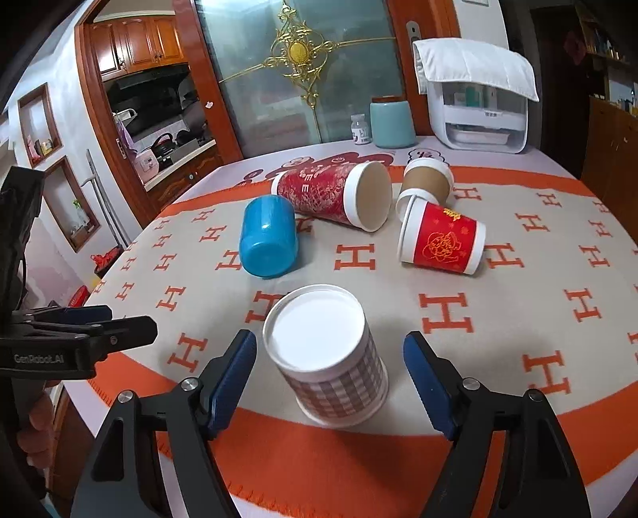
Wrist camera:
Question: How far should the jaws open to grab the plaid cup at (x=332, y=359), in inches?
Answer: 1.9 in

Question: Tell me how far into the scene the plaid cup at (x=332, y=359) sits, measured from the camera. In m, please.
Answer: 0.106 m

